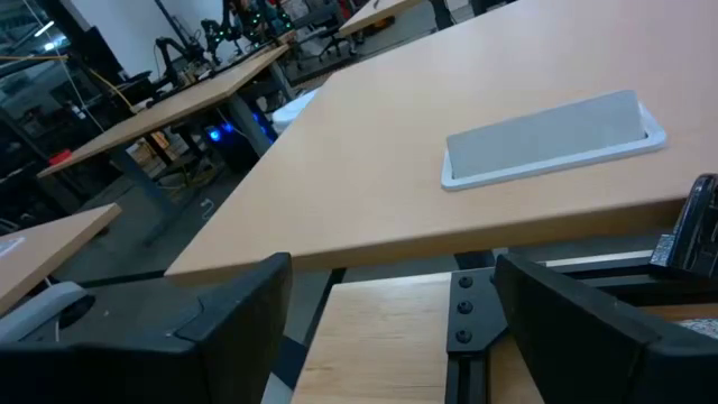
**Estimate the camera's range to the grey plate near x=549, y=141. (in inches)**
11.2 in

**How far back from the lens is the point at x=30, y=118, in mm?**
2844 mm

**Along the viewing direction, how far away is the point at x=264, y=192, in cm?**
45.8 cm

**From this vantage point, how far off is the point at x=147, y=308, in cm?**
157.0 cm

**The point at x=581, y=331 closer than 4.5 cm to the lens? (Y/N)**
N

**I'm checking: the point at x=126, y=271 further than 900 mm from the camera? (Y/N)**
Y

